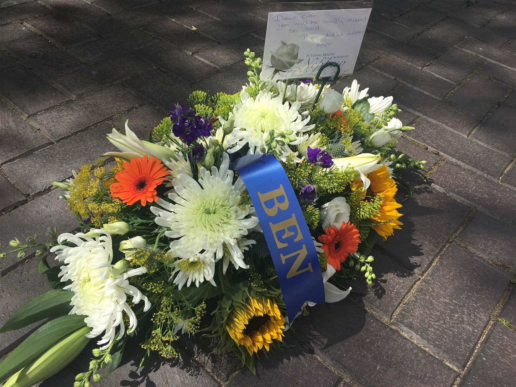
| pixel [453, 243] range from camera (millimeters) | 823 |
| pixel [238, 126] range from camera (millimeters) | 650 |
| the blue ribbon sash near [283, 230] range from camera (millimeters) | 622 |
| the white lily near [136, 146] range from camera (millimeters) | 642 |
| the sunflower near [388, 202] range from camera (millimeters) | 723 |
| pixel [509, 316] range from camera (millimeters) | 742 |
